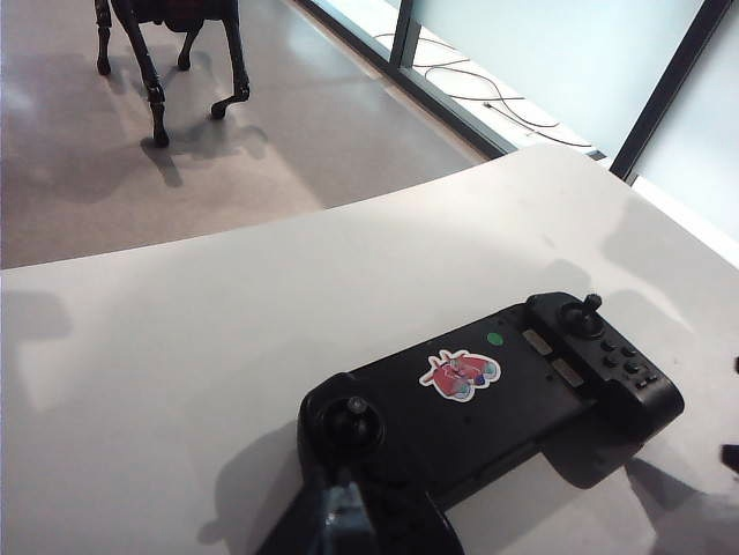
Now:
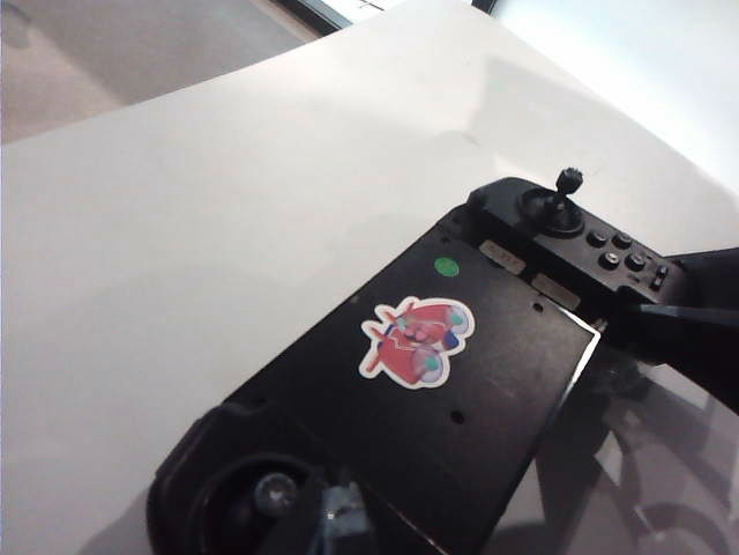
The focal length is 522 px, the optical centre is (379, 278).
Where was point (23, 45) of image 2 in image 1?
[260, 156]
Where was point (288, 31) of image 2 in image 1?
[460, 154]
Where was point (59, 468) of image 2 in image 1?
[278, 370]
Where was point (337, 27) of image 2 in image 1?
[503, 152]
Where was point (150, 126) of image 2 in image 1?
[343, 222]
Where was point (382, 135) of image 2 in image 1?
[480, 240]
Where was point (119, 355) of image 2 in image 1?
[310, 329]
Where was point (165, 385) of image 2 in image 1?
[328, 348]
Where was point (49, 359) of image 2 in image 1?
[280, 324]
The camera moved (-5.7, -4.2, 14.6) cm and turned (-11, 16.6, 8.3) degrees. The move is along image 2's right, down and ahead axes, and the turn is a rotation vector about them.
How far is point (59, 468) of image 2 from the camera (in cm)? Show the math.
In image 1: (278, 370)
Lens distortion: small
With the camera's turn undone = (278, 370) rotated by (11, -16.6, -8.3) degrees = (119, 299)
Shift in y = 299 - 468 = -169 px
Pixels from centre = 299 - 278 = 21 px
Depth = (focal length × move down - pixels from centre × move ahead) / shift = (522 × (-4.2) - 21 × 14.6) / (-169) = (-2192.4 - 306.6) / (-169) = -2499 / (-169) = 14.8 cm
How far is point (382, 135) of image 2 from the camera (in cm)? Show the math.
In image 1: (480, 240)
Lens distortion: small
With the camera's turn undone = (480, 240) rotated by (11, -16.6, -8.3) degrees = (314, 134)
Shift in x = 314 - 382 = -68 px
Pixels from centre = 314 - 379 = -65 px
Depth = (focal length × move right - pixels from centre × move ahead) / shift = (522 × (-5.7) - (-65) × 14.6) / (-68) = (-2975.4 - (-949)) / (-68) = -2026.4 / (-68) = 29.8 cm
